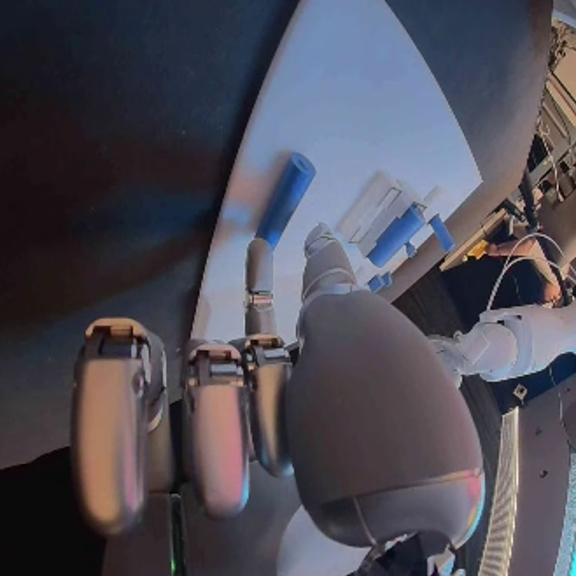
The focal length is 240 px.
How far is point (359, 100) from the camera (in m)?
0.098
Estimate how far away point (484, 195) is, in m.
0.369
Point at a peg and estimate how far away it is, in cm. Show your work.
Location: (284, 195)
Opposite edges: (264, 239), (305, 157)
Size in pixels = √((305 - 264)² + (239 - 157)²) = 92 px
Physical size ≈ 4.2 cm
Depth = focal length × physical size / size in pixels = 240 × 4.2 / 92 = 11.0 cm
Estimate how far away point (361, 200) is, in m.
0.172
